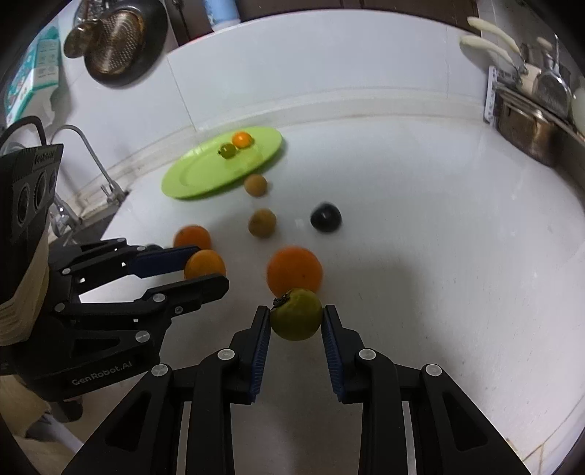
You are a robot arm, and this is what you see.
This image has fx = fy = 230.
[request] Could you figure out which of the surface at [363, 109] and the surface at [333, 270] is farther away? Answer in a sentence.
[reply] The surface at [363, 109] sits farther back.
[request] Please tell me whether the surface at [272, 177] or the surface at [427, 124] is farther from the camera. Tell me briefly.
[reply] Looks like the surface at [427, 124].
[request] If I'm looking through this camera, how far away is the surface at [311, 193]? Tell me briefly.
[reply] About 25.1 centimetres.
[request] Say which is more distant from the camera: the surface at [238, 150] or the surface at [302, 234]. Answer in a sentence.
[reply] The surface at [238, 150] is farther.
